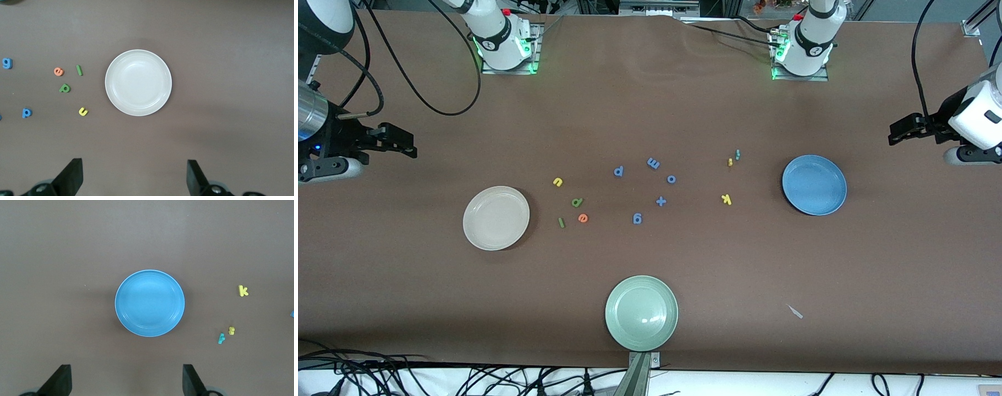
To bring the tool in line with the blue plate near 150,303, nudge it right.
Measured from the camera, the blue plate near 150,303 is 55.4 cm away.
